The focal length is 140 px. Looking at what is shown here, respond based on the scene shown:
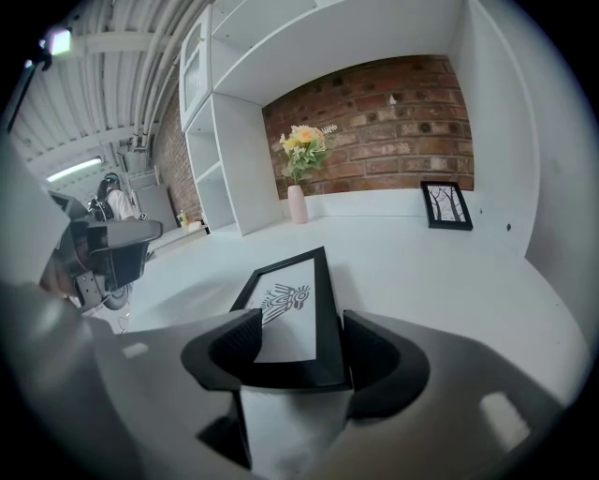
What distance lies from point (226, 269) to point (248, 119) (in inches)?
20.81

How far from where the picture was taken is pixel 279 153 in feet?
1.95

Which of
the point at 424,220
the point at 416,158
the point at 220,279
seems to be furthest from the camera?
the point at 416,158

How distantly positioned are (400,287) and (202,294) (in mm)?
284

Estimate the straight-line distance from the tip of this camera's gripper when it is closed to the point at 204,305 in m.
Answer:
0.15

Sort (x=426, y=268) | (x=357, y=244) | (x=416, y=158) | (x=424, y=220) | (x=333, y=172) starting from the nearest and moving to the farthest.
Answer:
(x=426, y=268) → (x=357, y=244) → (x=424, y=220) → (x=416, y=158) → (x=333, y=172)

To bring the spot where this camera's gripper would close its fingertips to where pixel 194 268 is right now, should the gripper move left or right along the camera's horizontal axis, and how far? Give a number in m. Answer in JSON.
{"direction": "left", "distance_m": 0.244}

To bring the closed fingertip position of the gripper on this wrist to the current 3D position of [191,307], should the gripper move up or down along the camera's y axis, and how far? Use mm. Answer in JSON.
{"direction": "down", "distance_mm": 48}

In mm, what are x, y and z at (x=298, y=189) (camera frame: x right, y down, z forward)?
(-1, -157, 429)

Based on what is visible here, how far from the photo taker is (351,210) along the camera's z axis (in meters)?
0.45

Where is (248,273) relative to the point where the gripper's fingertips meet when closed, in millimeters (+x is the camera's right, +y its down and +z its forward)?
(-81, 6, 130)

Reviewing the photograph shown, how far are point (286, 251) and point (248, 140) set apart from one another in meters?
0.44

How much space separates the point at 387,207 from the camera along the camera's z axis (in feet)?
1.26

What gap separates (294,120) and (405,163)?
46.7cm

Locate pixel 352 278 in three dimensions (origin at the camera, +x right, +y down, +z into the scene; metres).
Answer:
(0.072, 0.052, 0.179)

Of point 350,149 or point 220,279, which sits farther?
point 350,149

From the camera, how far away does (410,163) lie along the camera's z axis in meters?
0.36

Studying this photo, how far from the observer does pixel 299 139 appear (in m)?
0.31

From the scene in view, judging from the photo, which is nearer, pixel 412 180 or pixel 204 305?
pixel 204 305

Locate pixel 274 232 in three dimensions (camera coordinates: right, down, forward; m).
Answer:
(-0.075, -0.025, 0.436)

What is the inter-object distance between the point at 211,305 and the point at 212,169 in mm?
441

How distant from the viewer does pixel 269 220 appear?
1.817 feet

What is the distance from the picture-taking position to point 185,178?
125.4cm

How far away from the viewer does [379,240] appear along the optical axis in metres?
0.26

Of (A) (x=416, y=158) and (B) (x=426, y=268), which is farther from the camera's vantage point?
(A) (x=416, y=158)

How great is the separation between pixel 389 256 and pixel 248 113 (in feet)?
2.08

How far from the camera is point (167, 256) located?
1.402 feet
